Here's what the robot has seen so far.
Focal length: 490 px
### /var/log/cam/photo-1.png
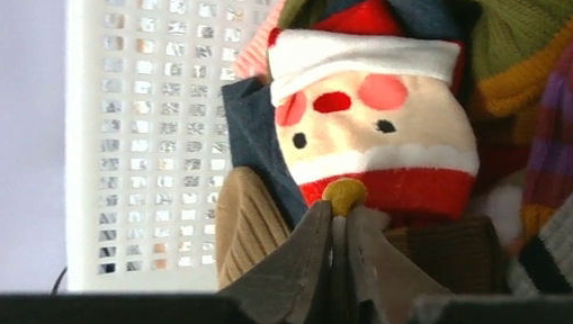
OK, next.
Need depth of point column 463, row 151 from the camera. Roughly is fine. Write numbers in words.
fourteen centimetres

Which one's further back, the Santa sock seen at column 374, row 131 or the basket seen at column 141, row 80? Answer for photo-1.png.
the basket

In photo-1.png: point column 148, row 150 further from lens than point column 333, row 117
yes

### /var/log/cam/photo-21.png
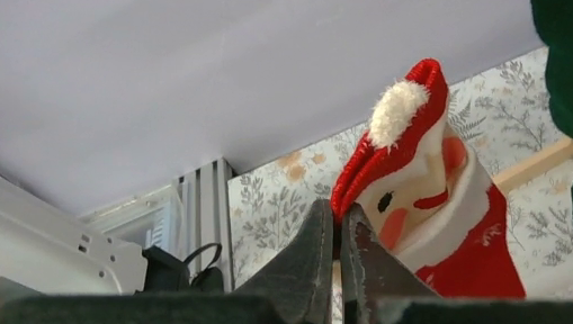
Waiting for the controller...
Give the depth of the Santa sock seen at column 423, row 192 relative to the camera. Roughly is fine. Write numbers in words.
sixteen centimetres

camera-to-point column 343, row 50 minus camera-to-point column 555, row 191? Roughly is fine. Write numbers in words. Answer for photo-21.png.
eighteen centimetres

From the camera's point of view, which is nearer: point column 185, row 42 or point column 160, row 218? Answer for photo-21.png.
point column 185, row 42

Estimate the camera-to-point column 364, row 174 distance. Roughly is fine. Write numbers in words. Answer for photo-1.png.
sixteen centimetres

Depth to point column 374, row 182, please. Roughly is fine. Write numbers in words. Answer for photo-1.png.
sixteen centimetres

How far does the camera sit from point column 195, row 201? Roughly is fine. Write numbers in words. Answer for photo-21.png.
seventy-four centimetres

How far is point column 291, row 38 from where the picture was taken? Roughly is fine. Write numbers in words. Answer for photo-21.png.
sixty-six centimetres

